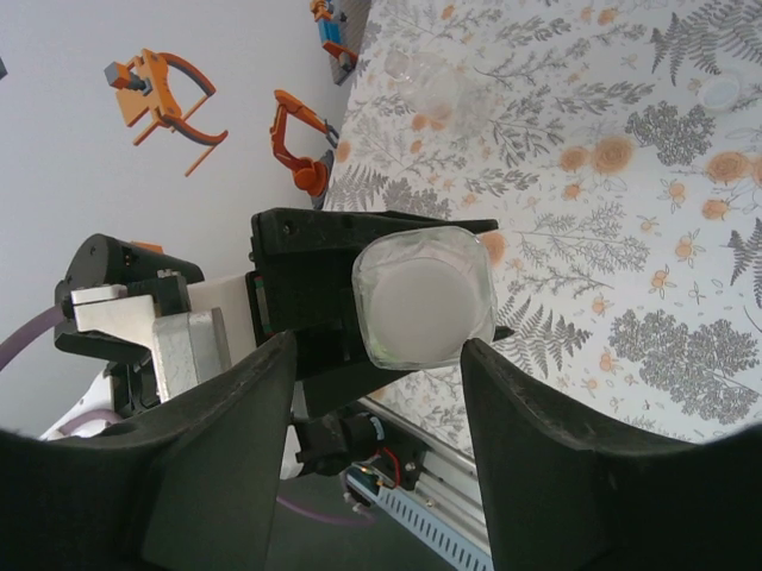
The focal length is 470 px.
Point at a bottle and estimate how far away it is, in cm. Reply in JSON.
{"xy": [437, 92], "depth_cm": 68.7}
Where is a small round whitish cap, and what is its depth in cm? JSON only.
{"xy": [720, 89], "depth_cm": 43.5}
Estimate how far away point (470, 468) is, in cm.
57.6
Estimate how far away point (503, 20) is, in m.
0.620
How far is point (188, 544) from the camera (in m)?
0.071
